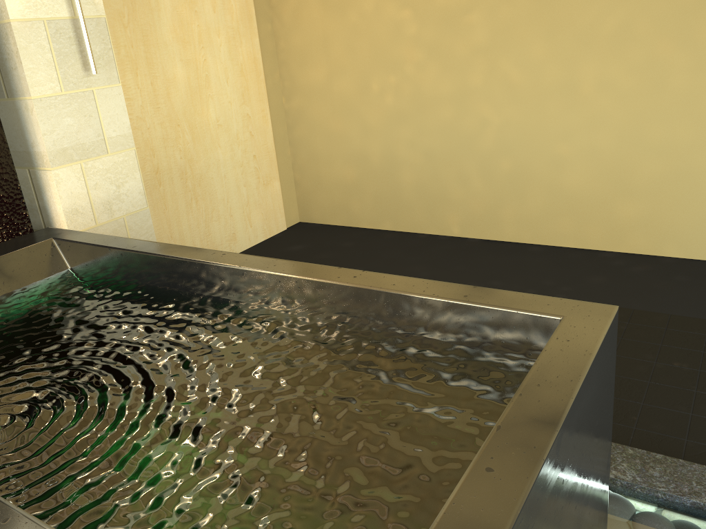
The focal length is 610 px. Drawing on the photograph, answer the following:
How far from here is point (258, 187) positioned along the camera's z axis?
14.3 ft

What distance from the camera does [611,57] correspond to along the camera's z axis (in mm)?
3226

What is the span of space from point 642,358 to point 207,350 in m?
1.80

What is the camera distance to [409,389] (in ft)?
4.26

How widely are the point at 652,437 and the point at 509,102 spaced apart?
7.13 feet

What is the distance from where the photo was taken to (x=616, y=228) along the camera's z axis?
139 inches

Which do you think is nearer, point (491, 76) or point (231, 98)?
point (491, 76)

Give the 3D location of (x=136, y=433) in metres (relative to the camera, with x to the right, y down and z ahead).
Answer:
(-0.44, 0.36, 1.25)

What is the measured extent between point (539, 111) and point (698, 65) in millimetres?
815

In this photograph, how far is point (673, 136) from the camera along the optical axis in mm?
3197

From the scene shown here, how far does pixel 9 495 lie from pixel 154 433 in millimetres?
266

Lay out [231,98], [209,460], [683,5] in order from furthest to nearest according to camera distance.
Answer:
[231,98]
[683,5]
[209,460]

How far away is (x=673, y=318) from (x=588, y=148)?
1.13 meters

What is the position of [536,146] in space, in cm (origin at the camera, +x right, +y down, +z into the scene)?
(108, -64, 360)

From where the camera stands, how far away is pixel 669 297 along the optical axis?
9.69 feet

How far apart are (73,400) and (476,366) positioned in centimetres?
92

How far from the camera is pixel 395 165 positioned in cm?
416

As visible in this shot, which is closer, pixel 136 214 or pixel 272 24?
pixel 136 214

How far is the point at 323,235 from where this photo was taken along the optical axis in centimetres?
441

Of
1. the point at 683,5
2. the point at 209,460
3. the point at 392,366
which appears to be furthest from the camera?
the point at 683,5

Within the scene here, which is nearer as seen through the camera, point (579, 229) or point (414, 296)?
point (414, 296)

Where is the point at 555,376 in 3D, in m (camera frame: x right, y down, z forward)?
(0.36, 0.22, 1.09)

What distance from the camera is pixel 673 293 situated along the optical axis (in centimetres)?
299
